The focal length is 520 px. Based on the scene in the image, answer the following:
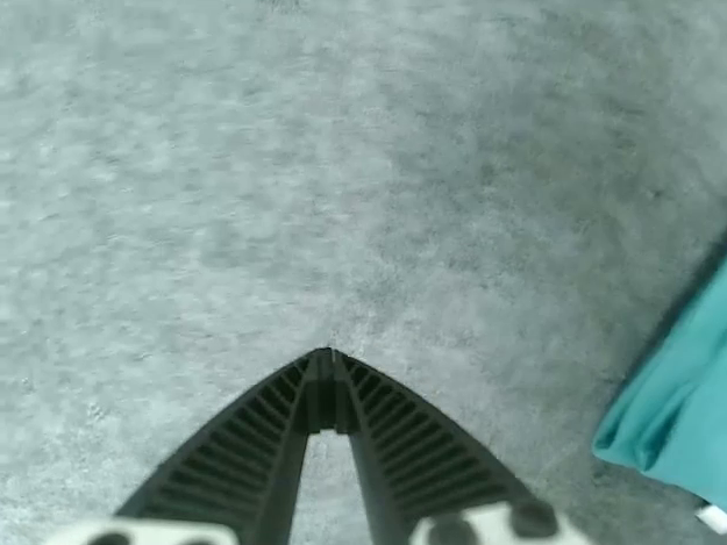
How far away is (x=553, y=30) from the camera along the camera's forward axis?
0.209 metres

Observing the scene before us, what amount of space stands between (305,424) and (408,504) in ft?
0.125

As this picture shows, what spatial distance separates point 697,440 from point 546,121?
5.90 inches

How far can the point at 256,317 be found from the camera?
0.226 metres

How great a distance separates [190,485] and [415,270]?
0.150 metres

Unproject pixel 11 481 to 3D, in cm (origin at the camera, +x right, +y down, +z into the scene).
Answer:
(-16.1, 9.6, 23.9)

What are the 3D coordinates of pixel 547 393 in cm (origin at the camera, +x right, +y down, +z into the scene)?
(8.0, 5.3, 23.0)

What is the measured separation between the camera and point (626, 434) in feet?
0.747

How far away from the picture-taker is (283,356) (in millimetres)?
228

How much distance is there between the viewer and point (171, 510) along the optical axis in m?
0.080

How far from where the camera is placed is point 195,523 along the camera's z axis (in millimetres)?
78

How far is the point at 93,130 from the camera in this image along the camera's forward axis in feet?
0.711

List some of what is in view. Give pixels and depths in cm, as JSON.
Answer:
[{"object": "teal shirt", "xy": [679, 401], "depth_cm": 22.3}]

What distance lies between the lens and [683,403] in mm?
222

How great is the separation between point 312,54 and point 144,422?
0.174m
